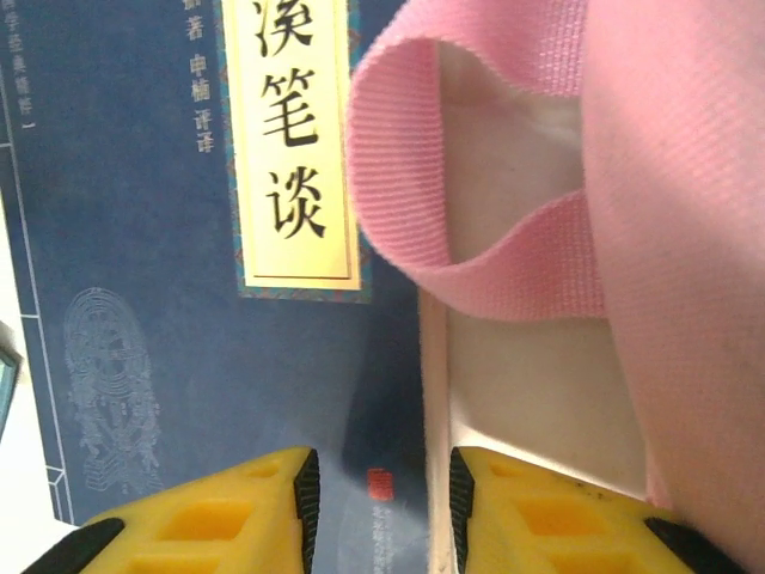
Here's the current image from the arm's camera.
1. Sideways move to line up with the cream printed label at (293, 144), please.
Close to 20 mm left.
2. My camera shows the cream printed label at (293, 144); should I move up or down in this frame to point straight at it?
Should be up.
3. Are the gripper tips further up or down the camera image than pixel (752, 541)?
The gripper tips are further up in the camera image.
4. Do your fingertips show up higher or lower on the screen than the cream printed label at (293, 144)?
The fingertips are lower in the photo.
